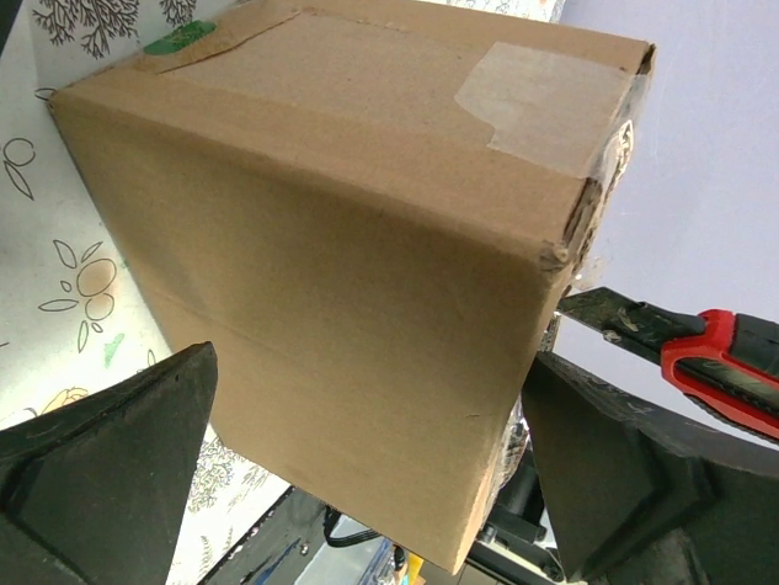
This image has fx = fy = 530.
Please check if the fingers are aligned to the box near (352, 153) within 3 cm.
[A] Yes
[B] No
B
